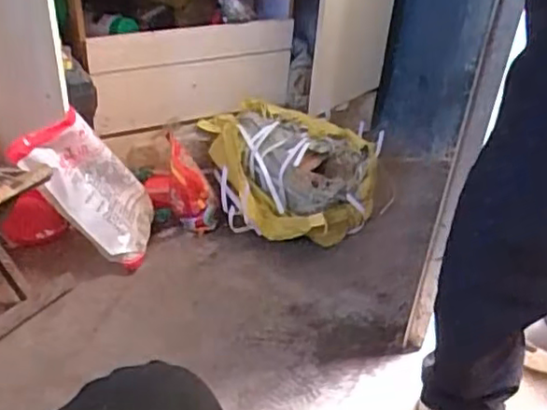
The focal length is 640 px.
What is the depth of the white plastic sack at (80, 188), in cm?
116.1
